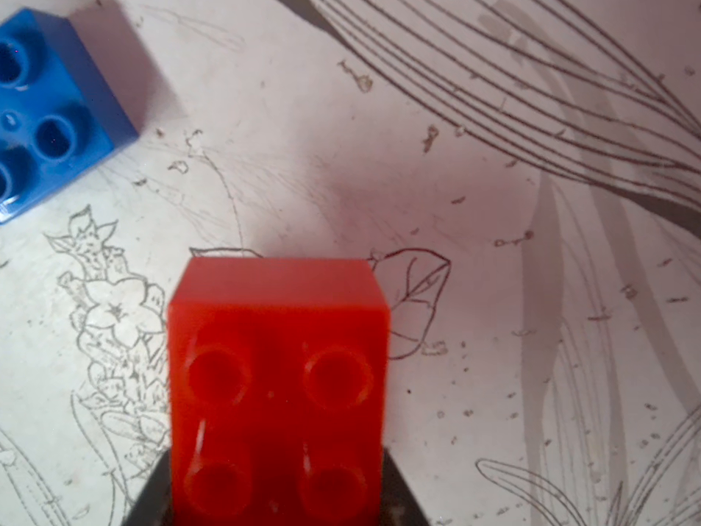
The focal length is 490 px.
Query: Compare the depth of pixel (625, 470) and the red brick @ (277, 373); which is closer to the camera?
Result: the red brick @ (277, 373)
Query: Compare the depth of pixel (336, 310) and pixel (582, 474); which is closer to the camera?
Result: pixel (336, 310)
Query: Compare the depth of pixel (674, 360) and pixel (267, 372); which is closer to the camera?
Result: pixel (267, 372)
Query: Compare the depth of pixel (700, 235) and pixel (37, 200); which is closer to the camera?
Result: pixel (37, 200)
